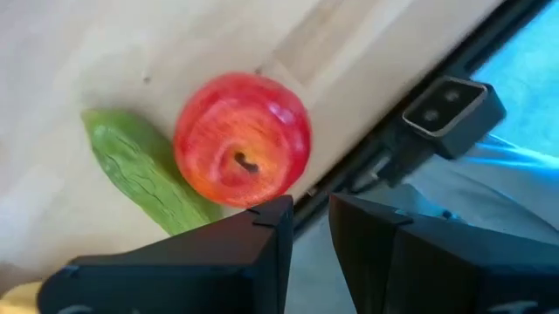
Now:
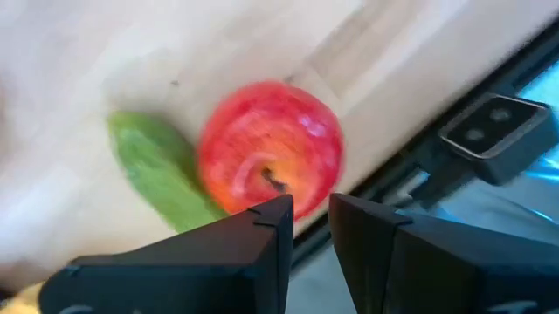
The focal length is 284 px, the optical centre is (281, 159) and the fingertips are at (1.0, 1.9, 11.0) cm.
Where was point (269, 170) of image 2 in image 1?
[241, 155]
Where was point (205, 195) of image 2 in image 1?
[183, 185]
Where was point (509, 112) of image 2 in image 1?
[458, 93]
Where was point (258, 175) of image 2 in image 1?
[231, 160]
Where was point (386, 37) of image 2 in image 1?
[345, 31]
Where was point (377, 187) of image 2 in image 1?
[348, 169]
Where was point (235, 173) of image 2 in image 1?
[208, 159]
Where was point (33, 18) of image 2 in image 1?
out of view
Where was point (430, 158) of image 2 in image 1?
[394, 139]
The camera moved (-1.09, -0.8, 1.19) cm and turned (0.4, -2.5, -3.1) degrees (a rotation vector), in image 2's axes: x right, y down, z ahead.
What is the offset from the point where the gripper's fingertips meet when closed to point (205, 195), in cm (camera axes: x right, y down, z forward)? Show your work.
Match in image 1: (183, 185)
Lens distortion: small
With the camera's turn undone = (183, 185) rotated by (-0.4, 2.5, 3.1) degrees = (195, 182)
Parallax in y = 182 − 195 = -13 px
Pixels from centre = 182 − 159 = 23 px
Depth = (focal length × move down − pixels from centre × move ahead) ÷ parallax = (284 × (-0.8) − 23 × 1.19) ÷ (-13) = (-227.2 − 27.37) ÷ (-13) = -254.57 ÷ (-13) = 19.6 cm
Right of the camera = (x − centre x) × depth ÷ focal length = (205 − 281) × 19.6 ÷ 284 = -5.2 cm
Down from the camera = (y − centre y) × depth ÷ focal length = (195 − 159) × 19.6 ÷ 284 = 2.5 cm
From the fingertips = (right, down, depth) − fingertips = (-5.2, 2.5, 19.6) − (1.0, 1.9, 11.0) = (-6.2, 0.6, 8.6) cm
Would closing now pinch that exact spot? no
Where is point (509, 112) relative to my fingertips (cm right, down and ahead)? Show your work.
Match in image 1: (458, 93)
Lens distortion: small
With the camera's turn undone = (458, 93) rotated by (-0.4, 2.5, 3.1) degrees = (479, 103)
Parallax in x = 479 − 509 = -30 px
Pixels from centre = 479 − 281 = 198 px
Depth = (focal length × move right − pixels from centre × move ahead) ÷ parallax = (284 × (-1.09) − 198 × 1.19) ÷ (-30) = (-309.56 − 235.62) ÷ (-30) = -545.18 ÷ (-30) = 18.2 cm
Right of the camera ≈ 14.8 cm
Down from the camera ≈ -3.0 cm
From the fingertips = (right, down, depth) − fingertips = (14.8, -3.0, 18.2) − (1.0, 1.9, 11.0) = (13.8, -4.9, 7.2) cm
Would closing now pinch that exact spot? no
